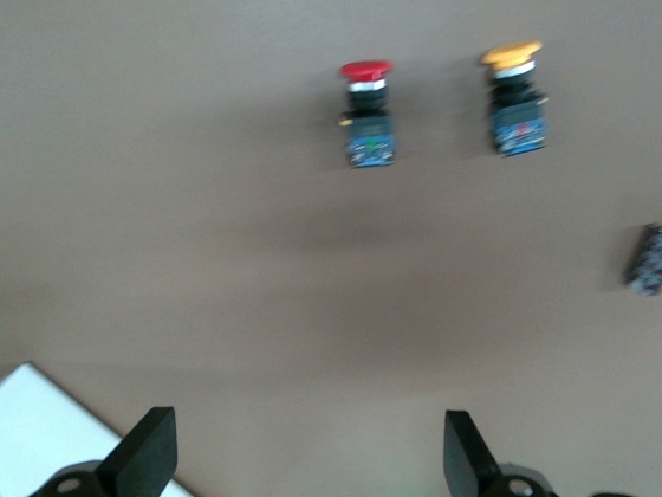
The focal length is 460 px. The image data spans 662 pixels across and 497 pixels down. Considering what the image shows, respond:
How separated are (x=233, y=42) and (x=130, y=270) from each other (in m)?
0.233

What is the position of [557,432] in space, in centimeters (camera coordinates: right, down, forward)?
(26.6, 21.6, 52.2)

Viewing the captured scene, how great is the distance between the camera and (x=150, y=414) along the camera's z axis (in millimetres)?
143

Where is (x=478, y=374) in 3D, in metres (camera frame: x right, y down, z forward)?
(0.160, 0.137, 0.489)

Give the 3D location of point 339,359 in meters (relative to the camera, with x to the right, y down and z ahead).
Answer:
(0.010, 0.117, 0.484)

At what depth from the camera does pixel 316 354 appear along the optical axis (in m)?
0.483

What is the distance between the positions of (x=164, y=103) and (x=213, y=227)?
4.46 inches

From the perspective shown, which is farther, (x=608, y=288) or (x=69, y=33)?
(x=608, y=288)

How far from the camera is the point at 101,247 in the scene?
437 mm

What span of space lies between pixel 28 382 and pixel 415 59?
49.4cm

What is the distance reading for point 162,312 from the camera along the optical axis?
0.465 meters

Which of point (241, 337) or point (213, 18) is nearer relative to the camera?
point (213, 18)

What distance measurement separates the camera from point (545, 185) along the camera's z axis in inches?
15.77

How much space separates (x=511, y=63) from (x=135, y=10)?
0.942ft

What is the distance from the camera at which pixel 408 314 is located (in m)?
0.459

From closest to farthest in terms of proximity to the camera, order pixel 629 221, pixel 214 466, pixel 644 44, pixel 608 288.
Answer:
pixel 644 44 < pixel 629 221 < pixel 608 288 < pixel 214 466

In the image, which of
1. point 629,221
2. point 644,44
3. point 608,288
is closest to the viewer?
point 644,44

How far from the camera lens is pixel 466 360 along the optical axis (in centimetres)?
48.1

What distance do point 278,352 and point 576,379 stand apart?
12.86 inches

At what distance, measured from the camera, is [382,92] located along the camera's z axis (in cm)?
34.9

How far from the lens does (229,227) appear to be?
42.5cm

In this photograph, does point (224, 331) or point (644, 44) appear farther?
point (224, 331)

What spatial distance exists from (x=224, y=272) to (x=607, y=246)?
0.366 m
